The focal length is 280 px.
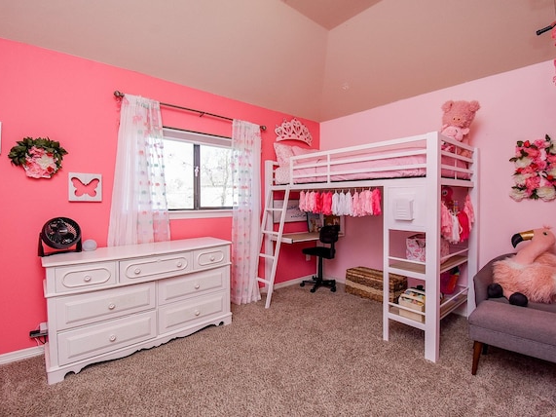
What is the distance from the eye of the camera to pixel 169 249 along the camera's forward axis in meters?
2.42

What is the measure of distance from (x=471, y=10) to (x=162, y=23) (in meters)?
2.74

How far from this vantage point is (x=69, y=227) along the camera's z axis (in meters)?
2.25

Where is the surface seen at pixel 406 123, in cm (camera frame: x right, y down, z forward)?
(158, -105, 341)

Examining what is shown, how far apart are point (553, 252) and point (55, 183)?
442cm

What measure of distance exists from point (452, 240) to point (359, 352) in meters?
1.23

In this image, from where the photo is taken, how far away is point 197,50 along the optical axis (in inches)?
109

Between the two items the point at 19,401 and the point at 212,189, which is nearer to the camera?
the point at 19,401

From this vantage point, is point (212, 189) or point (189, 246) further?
point (212, 189)

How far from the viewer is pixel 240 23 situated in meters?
2.74

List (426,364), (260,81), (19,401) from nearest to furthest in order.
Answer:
(19,401)
(426,364)
(260,81)

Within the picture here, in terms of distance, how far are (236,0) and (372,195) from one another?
2229 millimetres

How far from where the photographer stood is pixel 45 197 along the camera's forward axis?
7.45ft

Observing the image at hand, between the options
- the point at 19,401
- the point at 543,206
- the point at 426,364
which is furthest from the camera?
the point at 543,206

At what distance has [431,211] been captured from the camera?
213 centimetres

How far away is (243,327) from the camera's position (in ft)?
8.88

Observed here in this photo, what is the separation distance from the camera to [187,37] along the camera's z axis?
2.64 m

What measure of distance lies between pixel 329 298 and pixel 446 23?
10.4ft

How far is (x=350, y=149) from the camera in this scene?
2.69 metres

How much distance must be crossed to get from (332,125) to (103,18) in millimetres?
3048

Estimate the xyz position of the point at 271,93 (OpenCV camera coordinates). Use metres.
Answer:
(-0.09, -1.48, 3.54)

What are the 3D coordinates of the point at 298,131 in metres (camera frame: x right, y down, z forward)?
(0.29, -1.12, 4.00)
